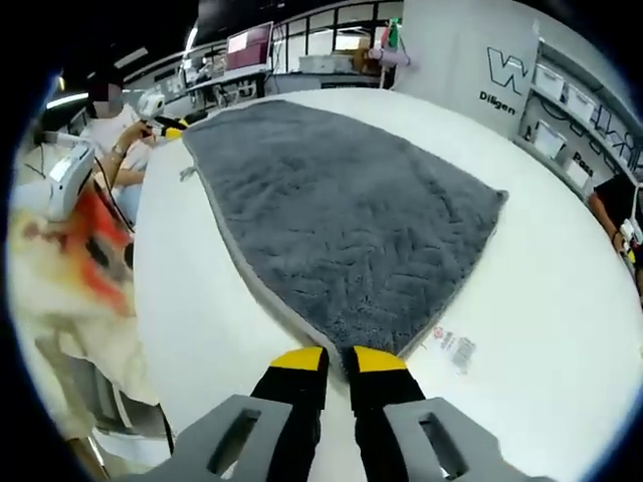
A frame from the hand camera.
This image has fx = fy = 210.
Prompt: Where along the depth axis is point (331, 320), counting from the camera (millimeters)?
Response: 129 millimeters

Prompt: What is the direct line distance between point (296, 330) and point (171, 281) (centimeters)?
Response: 12.0 centimeters

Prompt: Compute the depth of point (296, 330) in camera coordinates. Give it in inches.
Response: 5.0 inches

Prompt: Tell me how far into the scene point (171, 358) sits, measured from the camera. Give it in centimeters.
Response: 10.3 centimeters

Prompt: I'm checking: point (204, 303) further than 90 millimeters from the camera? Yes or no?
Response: yes

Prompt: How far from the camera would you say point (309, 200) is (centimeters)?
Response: 20.3 centimeters

